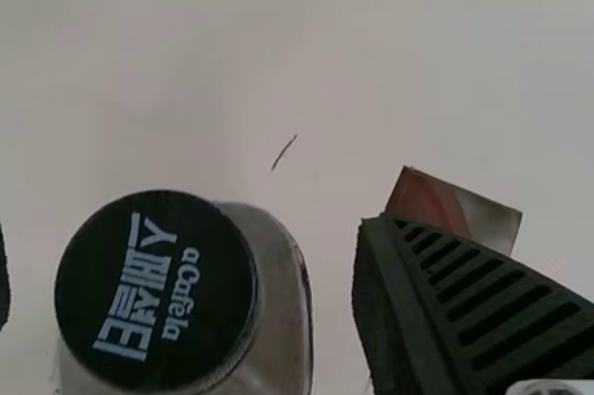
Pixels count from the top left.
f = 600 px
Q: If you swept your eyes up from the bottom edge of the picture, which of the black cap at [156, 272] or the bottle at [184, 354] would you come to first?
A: the bottle
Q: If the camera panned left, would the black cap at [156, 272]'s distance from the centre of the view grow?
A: no
